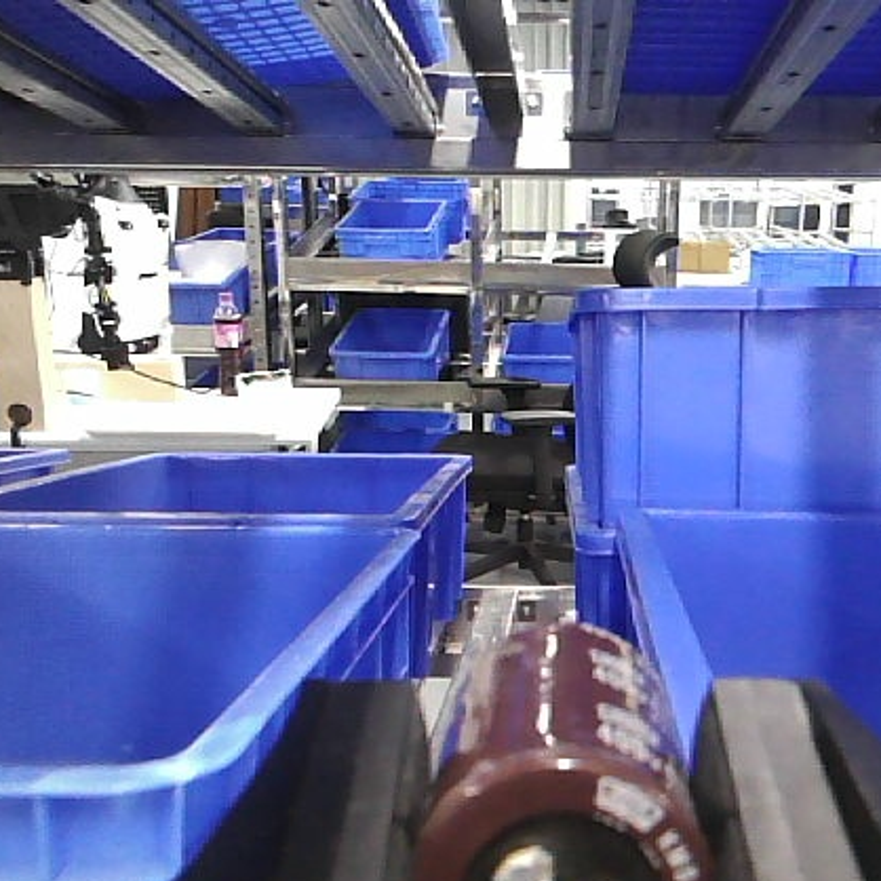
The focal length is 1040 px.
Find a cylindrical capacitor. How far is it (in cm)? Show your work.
Pixel: (578, 738)
Opposite edges: (428, 815), (696, 815)
Apparent span = 696 - 428 = 268 px
Real span: about 2.6 cm
Depth = focal length * real span / apparent span = 1040 * 2.6 / 268 = 10.1 cm
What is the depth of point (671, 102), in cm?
97.4
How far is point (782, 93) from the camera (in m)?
0.83
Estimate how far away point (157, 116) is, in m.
1.00
